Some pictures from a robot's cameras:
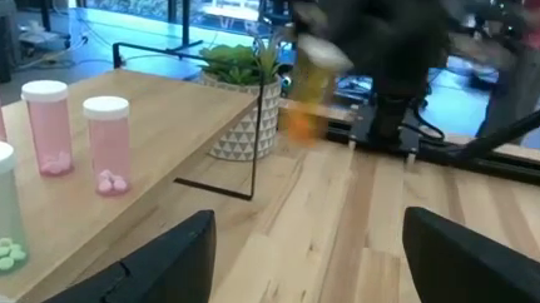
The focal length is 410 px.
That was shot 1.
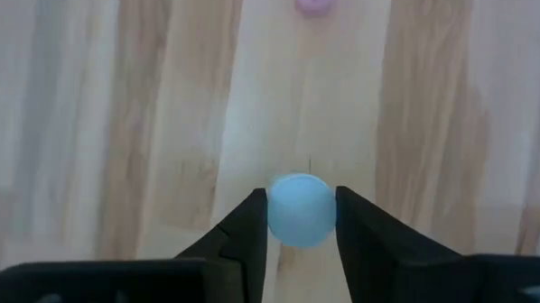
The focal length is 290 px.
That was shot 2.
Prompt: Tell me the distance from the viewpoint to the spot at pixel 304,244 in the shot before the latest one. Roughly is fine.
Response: 48 cm.

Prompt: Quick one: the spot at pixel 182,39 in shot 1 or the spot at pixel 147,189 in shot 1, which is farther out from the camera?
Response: The spot at pixel 182,39 in shot 1.

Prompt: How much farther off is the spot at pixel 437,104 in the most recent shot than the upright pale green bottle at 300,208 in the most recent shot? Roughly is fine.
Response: 7 cm.

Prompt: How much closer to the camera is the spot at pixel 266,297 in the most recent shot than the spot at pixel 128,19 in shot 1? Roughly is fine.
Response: 433 cm.

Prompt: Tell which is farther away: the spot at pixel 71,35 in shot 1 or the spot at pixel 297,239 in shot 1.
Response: The spot at pixel 71,35 in shot 1.

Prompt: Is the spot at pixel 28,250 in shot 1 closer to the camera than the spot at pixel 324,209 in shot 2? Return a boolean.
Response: False

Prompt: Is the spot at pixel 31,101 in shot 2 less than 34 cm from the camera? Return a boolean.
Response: True

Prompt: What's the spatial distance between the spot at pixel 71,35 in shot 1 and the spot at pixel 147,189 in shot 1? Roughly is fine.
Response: 437 cm.

